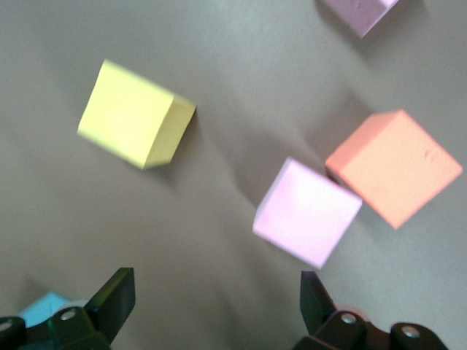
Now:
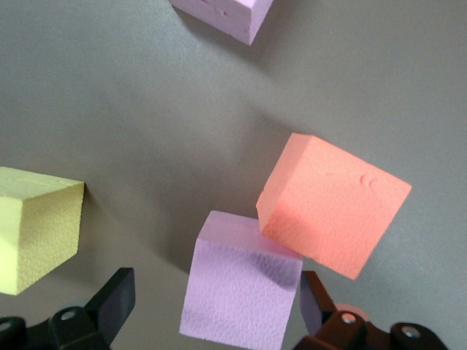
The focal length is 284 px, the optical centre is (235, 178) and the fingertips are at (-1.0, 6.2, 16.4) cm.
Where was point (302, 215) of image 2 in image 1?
[372, 169]
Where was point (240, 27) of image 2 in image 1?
[365, 20]
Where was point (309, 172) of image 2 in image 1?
[388, 138]
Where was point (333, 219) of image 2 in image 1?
[395, 178]
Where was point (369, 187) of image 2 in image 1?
[430, 161]
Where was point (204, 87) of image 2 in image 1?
[314, 61]
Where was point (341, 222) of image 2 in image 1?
[400, 181]
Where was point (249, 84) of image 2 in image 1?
[350, 68]
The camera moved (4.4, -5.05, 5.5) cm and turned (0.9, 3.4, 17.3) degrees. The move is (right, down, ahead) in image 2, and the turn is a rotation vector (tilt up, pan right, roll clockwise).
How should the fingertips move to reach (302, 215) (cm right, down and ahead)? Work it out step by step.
Same point in image 1: (372, 169)
Lens distortion: small
With the camera's turn undone = (372, 169) rotated by (-0.9, -3.4, -17.3) degrees = (344, 137)
Disparity in y = 137 - 215 = -78 px
Pixels from centre = 137 - 178 = -41 px
Depth = (focal length * move down - pixels from centre * move ahead) / disparity = (284 * (-5.05) - (-41) * 5.5) / (-78) = (-1434.2 - (-225.5)) / (-78) = -1208.7 / (-78) = 15.5 cm
Right of the camera = (x - centre x) * depth / focal length = (302 - 235) * 15.5 / 284 = 3.7 cm
Down from the camera = (y - centre y) * depth / focal length = (215 - 178) * 15.5 / 284 = 2.0 cm
From the fingertips = (right, down, depth) - fingertips = (3.7, 2.0, 15.5) - (-1.0, 6.2, 16.4) = (4.7, -4.2, -0.9) cm
Between the fingers? no
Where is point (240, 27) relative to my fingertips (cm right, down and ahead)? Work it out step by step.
Same point in image 1: (365, 20)
Lens distortion: small
With the camera's turn undone = (365, 20) rotated by (-0.9, -3.4, -17.3) degrees = (294, 1)
Disparity in x = 294 - 240 = 54 px
Pixels from centre = 294 - 235 = 59 px
Depth = (focal length * move right - pixels from centre * move ahead) / disparity = (284 * 4.4 - 59 * 5.5) / 54 = (1249.6 - 324.5) / 54 = 925.1 / 54 = 17.1 cm
Right of the camera = (x - centre x) * depth / focal length = (240 - 235) * 17.1 / 284 = 0.3 cm
Down from the camera = (y - centre y) * depth / focal length = (27 - 178) * 17.1 / 284 = -9.1 cm
From the fingertips = (right, down, depth) - fingertips = (0.3, -9.1, 17.1) - (-1.0, 6.2, 16.4) = (1.3, -15.3, 0.7) cm
Between the fingers? no
